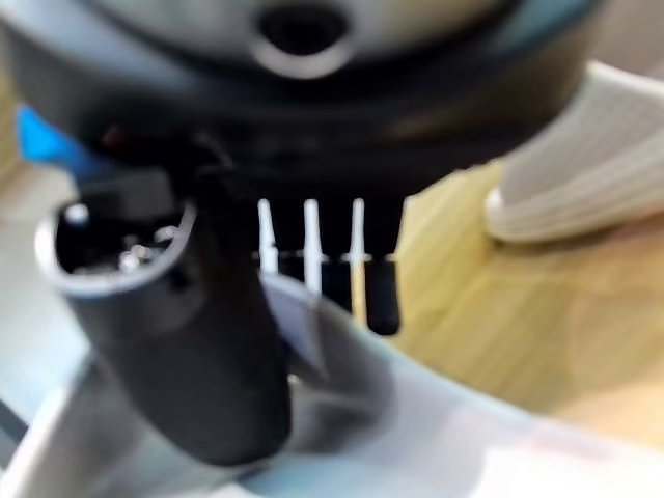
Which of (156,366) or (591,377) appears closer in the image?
(156,366)

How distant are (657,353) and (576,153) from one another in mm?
81

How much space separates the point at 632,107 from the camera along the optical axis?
103mm

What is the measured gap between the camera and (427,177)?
0.066 metres

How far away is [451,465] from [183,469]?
0.075 meters

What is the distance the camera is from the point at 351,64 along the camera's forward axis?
45mm

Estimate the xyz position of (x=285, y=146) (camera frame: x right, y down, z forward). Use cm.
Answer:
(-0.8, -1.9, 5.4)

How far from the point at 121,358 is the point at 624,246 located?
6.72 inches

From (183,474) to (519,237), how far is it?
194 mm

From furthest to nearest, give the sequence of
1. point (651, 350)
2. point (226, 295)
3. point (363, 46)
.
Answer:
1. point (651, 350)
2. point (226, 295)
3. point (363, 46)

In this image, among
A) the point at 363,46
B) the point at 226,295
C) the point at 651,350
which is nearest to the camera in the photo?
the point at 363,46

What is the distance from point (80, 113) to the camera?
48 mm

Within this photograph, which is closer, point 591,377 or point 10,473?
point 10,473

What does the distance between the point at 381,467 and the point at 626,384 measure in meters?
0.074

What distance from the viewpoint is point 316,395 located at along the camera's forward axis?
0.351ft

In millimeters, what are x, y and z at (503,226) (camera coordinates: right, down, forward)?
(108, -20, 194)

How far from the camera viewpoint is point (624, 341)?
9.7cm

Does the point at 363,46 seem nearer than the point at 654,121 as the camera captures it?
Yes

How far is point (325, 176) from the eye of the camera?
63 mm

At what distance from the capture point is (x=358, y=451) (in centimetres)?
9.5

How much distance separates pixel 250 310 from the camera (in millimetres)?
70

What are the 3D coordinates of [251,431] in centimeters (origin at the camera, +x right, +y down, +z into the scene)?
(-2.0, 4.3, 7.9)

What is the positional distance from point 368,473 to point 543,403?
6.5cm
